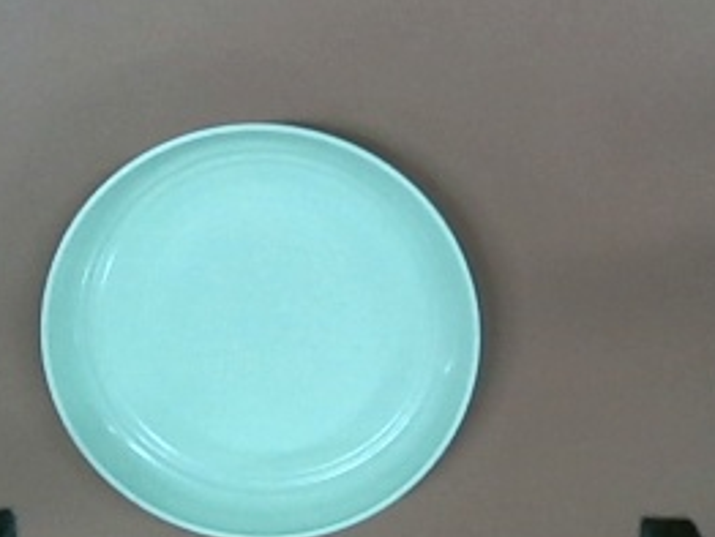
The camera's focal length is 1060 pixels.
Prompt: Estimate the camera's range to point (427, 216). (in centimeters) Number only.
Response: 47.2

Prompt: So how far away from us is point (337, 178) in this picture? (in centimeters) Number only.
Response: 48.0

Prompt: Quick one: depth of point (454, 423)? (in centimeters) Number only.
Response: 49.3

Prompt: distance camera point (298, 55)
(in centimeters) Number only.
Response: 47.2

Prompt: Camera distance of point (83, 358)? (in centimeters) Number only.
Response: 50.0

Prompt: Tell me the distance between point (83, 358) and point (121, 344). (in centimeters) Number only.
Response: 1.8

